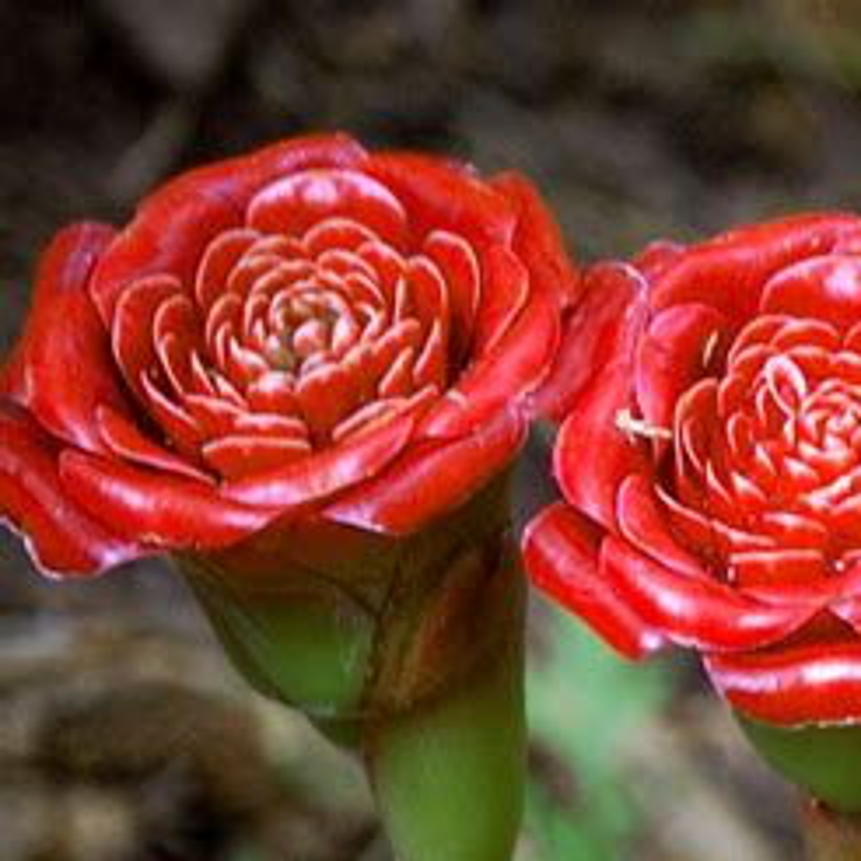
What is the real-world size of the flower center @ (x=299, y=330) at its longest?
4.9 cm
